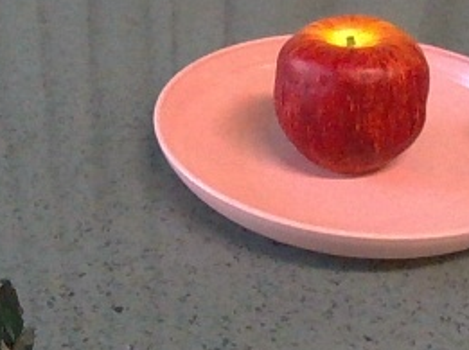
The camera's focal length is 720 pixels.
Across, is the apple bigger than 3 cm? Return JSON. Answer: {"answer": true}
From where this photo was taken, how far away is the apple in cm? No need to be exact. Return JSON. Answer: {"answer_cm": 30}
